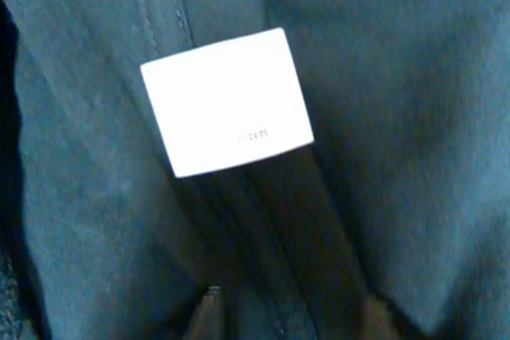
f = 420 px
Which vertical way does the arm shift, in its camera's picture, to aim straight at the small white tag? up
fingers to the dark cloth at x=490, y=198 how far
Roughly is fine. 2 inches
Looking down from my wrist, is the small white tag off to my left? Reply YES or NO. YES
